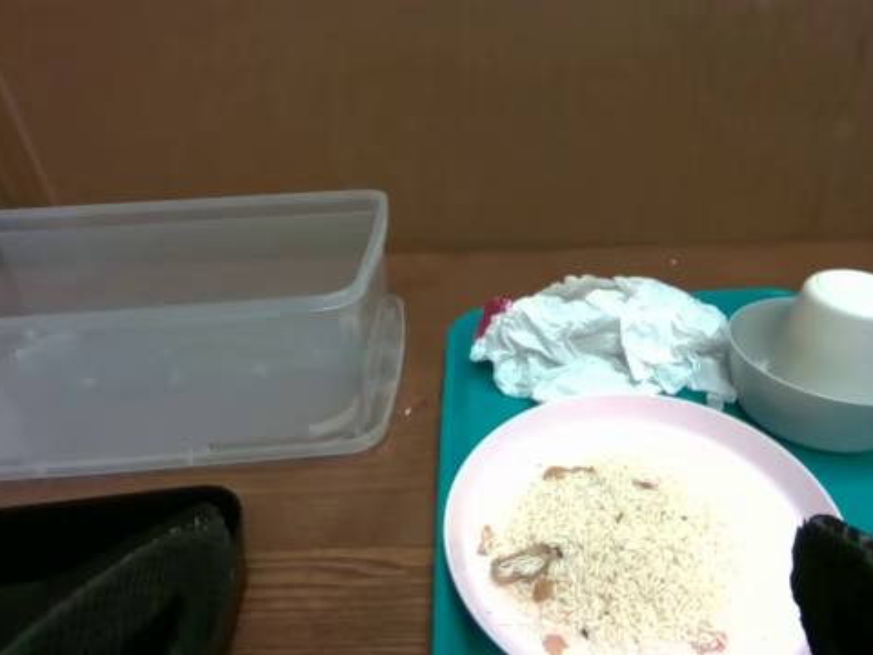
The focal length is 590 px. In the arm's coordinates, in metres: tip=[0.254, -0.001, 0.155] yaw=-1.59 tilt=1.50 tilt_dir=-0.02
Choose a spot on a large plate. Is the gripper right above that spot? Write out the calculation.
Large plate: at (642, 528)
Spot straight below the gripper: below the picture
Offset right in the picture ~ 0.062 m
Offset up in the picture ~ 0.136 m
Picture right, in the arm's axes = (cos(yaw), sin(yaw)) = (cos(-1.59), sin(-1.59)) = (-0.019, -1.000)
Picture up, in the arm's axes = (-sin(yaw), cos(yaw)) = (1.000, -0.019)
Move = offset right * picture right + offset up * picture up = 0.062 * (-0.019, -1.000) + 0.136 * (1.000, -0.019) = (0.135, -0.065) m
Goal = tip + move = (0.254, -0.001) + (0.135, -0.065) = (0.389, -0.066) m
Length of the move = sqrt(0.135**2 + (-0.065)**2) = 0.150 m
Lined up (within 0.02 m)? 0.150 >= 0.02, so no
